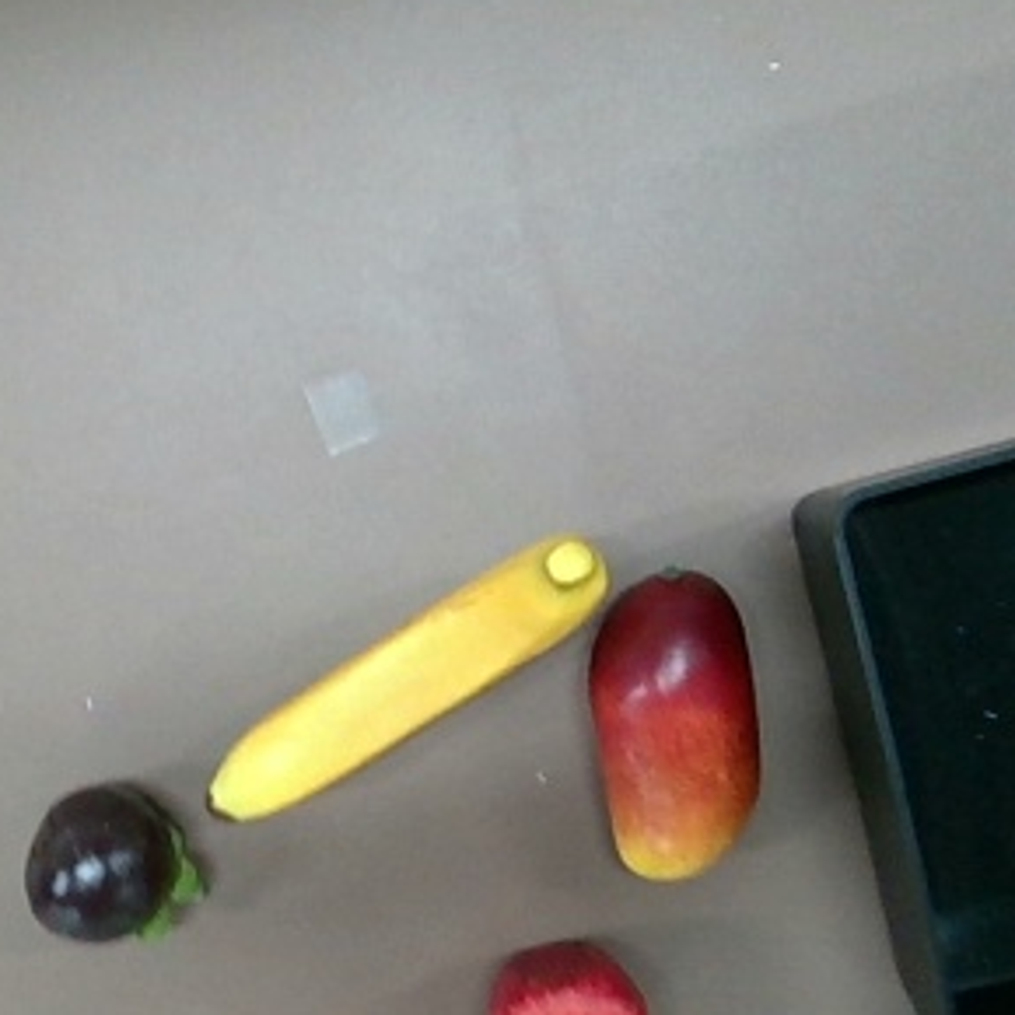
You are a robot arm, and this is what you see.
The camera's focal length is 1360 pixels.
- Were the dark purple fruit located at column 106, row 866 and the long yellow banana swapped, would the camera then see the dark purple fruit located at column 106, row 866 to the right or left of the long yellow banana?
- right
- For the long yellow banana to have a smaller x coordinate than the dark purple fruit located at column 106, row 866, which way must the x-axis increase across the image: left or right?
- left
